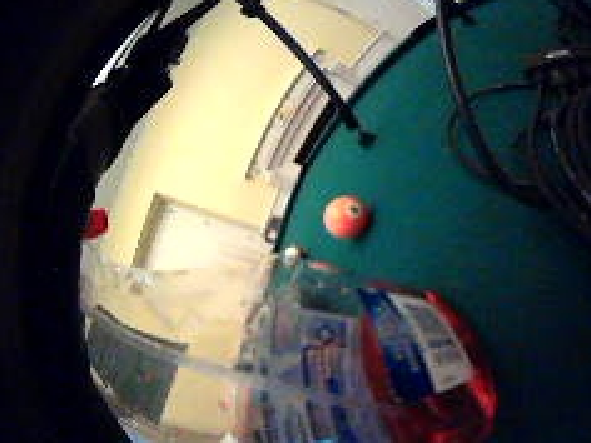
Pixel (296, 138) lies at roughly 2.82 meters from the camera.
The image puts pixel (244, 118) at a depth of 2.75 meters.
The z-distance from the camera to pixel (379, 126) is 0.37 meters.
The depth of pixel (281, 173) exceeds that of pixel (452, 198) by 2.60 meters.
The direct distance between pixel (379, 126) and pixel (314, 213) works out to 0.32 meters.
